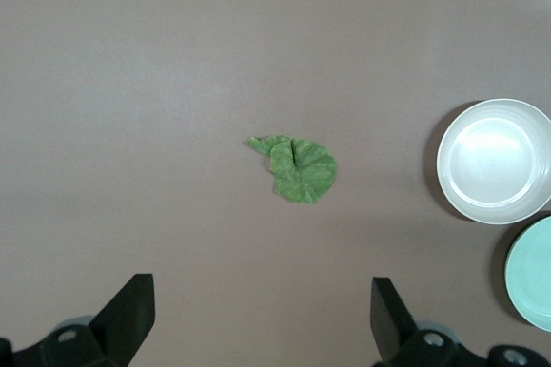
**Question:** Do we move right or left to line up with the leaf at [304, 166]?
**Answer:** Looks like right.

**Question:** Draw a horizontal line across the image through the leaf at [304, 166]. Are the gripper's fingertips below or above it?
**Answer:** In the image, the gripper's fingertips are below the leaf at [304, 166].

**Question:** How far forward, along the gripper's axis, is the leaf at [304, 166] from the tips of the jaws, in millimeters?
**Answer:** It's 421 mm.

